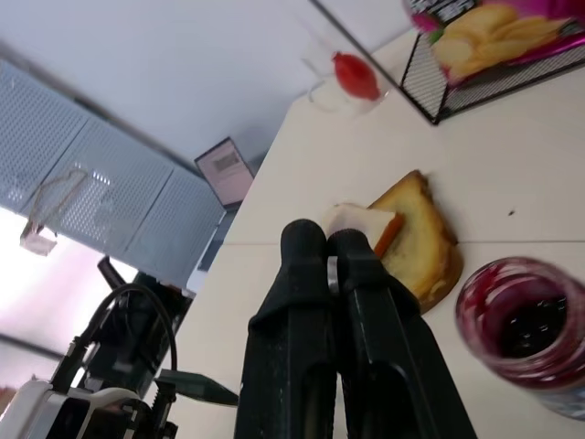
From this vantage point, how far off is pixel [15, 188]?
Relative to the camera, pixel [15, 188] sits at a depth of 53.8 inches.

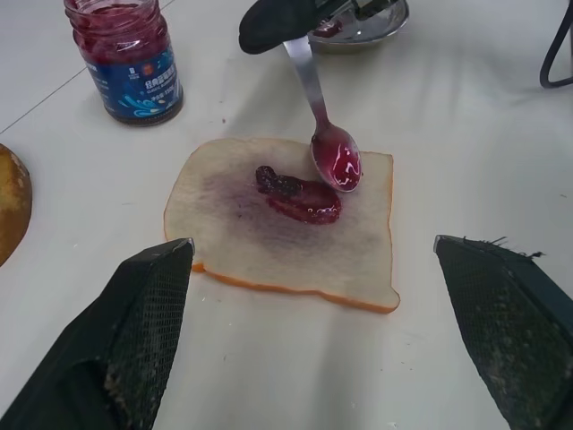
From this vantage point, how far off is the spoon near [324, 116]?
Relative to the camera, the spoon near [324, 116] sits at a depth of 7.7 inches.

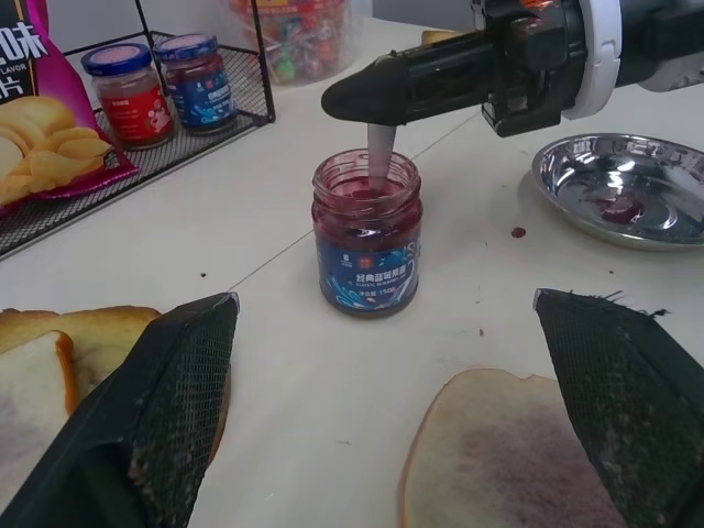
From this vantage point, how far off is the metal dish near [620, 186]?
Relative to the camera, the metal dish near [620, 186] sits at a depth of 12.7 inches.

